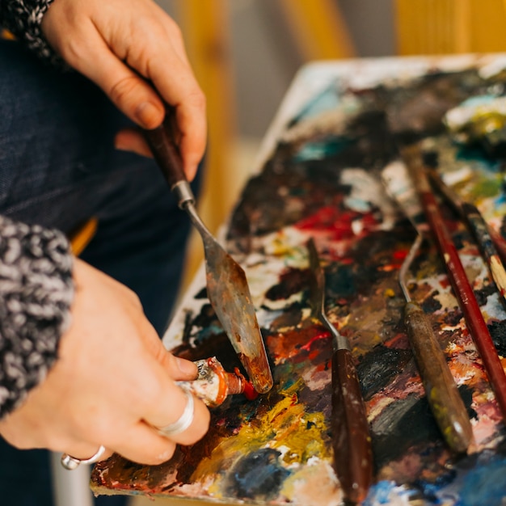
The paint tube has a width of 2.1 cm.
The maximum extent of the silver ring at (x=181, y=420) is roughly 2.1 cm.
